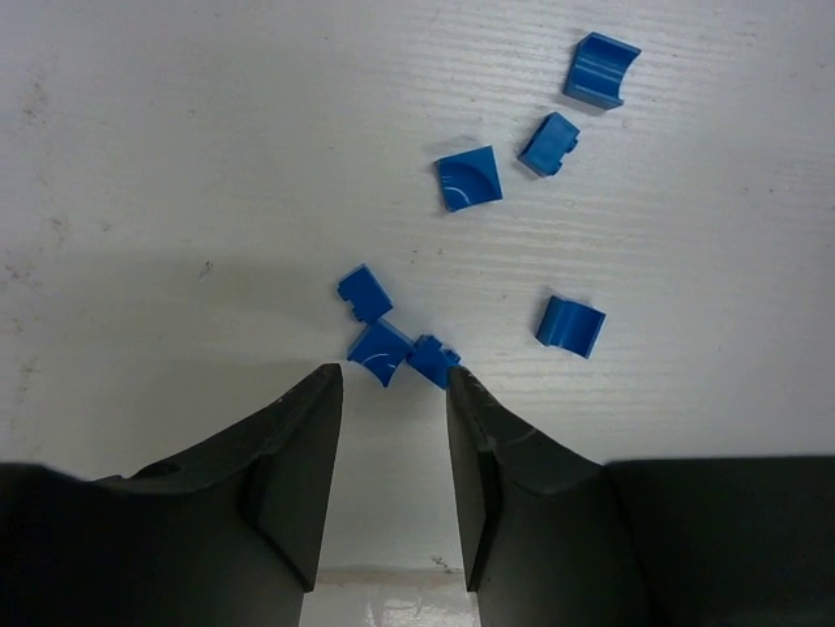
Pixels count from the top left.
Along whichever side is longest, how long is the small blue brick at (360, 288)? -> approximately 1.6 centimeters
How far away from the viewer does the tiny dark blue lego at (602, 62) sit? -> approximately 14.7 centimeters
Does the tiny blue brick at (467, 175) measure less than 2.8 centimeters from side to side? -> yes
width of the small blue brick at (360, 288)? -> approximately 1.0 centimeters
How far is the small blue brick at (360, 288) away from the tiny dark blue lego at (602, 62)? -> approximately 9.7 centimeters
